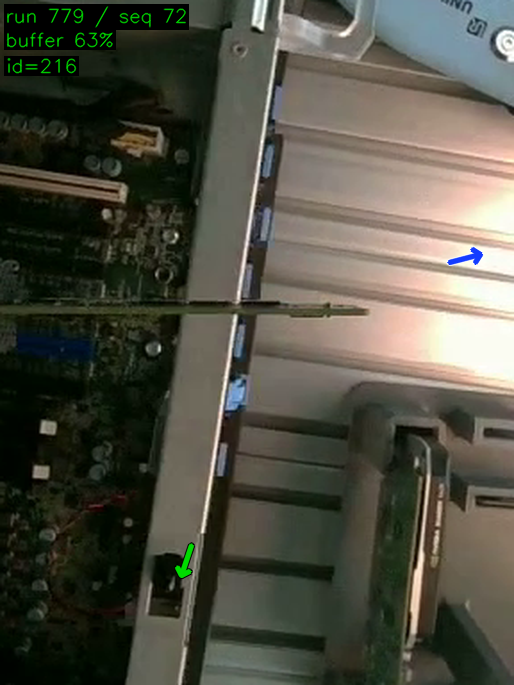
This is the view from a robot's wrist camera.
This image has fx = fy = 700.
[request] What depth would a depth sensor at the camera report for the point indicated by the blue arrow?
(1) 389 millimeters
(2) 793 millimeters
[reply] 1
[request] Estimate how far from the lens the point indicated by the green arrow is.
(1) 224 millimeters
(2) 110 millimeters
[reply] 1
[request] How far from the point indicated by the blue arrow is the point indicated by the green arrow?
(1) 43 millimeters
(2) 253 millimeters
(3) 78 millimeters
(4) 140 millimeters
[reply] 2
